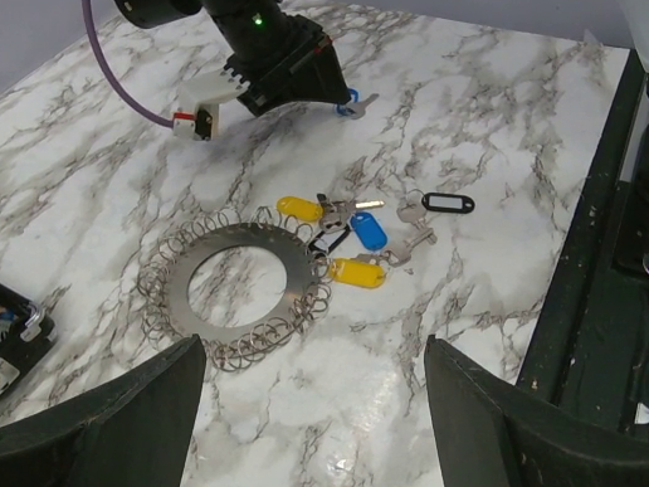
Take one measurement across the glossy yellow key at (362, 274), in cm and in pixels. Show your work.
Actual size ≈ 4.6 cm
Edges: (331, 268), (384, 279)
Apparent size = √((384 − 331)² + (279 − 268)²) = 54 px
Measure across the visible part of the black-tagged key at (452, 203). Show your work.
Actual size ≈ 4.9 cm
Edges: (421, 201), (474, 205)
Apparent size = √((474 − 421)² + (205 − 201)²) = 53 px
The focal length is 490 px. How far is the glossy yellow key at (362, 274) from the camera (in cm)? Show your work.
Depth = focal length × actual size ÷ apparent size = 490 × 4.6 ÷ 54 = 41.7 cm
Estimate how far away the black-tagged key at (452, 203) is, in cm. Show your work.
Depth = focal length × actual size ÷ apparent size = 490 × 4.9 ÷ 53 = 45.3 cm
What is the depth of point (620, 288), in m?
0.391
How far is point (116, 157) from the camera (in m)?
0.541
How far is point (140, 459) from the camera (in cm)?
10.2
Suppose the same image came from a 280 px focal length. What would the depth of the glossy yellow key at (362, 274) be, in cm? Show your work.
Depth = focal length × actual size ÷ apparent size = 280 × 4.6 ÷ 54 = 23.9 cm
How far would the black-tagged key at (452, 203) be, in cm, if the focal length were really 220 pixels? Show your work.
Depth = focal length × actual size ÷ apparent size = 220 × 4.9 ÷ 53 = 20.3 cm
